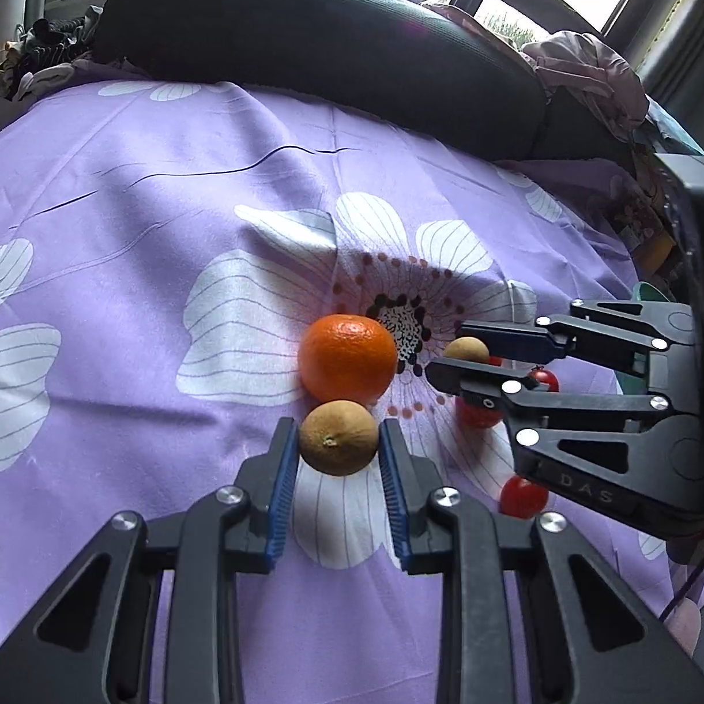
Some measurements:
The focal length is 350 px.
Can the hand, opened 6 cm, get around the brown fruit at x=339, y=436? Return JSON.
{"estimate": true}
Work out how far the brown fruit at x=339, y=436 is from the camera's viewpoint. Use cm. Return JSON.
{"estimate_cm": 10.9}
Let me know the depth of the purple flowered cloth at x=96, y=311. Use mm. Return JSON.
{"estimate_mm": 147}
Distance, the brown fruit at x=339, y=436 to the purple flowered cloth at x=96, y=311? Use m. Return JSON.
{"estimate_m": 0.137}
